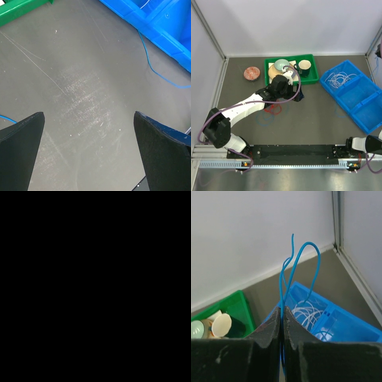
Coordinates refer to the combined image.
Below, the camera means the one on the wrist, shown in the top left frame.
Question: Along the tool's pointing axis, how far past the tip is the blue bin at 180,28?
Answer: About 33.7 centimeters, forward only.

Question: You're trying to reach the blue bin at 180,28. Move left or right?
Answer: Right, no doubt.

